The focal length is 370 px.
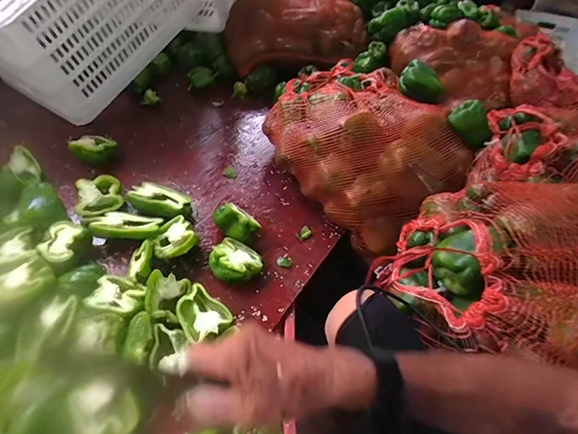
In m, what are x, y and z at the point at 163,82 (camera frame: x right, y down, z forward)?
(-0.344, -0.368, 1.012)

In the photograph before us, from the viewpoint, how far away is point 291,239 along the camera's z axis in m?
0.748

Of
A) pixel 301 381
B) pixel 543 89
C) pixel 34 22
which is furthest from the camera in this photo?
pixel 543 89

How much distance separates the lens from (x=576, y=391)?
305 millimetres

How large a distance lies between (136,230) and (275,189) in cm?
31.2

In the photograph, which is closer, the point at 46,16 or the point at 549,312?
the point at 549,312

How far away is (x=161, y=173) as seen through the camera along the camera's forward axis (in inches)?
33.05

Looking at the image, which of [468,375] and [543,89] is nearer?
[468,375]

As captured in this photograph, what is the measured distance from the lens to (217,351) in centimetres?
31.7

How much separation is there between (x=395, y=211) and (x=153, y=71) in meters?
0.745

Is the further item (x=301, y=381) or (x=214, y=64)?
(x=214, y=64)

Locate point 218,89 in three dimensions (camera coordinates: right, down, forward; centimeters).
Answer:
(-20.3, -36.8, 106.3)

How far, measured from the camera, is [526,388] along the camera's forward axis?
31.6 centimetres

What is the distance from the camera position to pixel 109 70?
894 mm

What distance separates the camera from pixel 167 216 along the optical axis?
0.742 m

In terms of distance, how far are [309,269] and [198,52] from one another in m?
0.727

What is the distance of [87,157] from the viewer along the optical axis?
2.618ft

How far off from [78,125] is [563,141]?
1.029 m

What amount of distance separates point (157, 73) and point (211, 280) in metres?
0.634

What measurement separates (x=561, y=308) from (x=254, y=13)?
1.025 m

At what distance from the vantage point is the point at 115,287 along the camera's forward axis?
0.609 m

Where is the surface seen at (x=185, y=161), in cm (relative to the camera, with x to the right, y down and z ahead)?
(-25.0, -13.4, 88.9)

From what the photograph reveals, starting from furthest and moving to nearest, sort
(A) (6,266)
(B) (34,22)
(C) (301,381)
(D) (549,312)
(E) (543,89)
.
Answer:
(E) (543,89) → (B) (34,22) → (A) (6,266) → (D) (549,312) → (C) (301,381)
